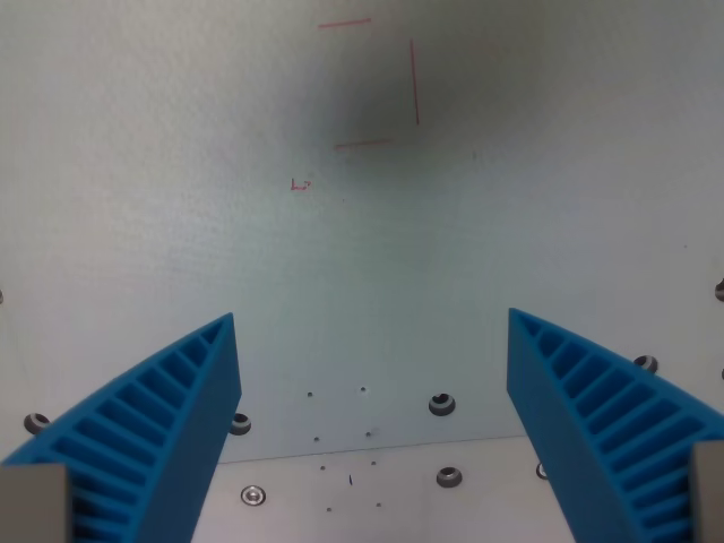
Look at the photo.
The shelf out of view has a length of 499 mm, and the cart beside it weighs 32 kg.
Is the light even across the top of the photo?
No, there is a darker shadowy patch
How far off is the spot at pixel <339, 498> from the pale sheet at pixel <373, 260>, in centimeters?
18.9 centimetres
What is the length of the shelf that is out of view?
499 mm
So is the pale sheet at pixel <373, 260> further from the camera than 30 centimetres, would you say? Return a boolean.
true
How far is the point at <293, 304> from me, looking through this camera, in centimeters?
44.1 centimetres
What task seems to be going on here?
None clear; the gripper is open and empty
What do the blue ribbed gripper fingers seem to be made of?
They look like they are made of blue plastic or rubber.
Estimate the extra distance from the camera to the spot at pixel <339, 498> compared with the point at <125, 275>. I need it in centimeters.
7.6 centimetres
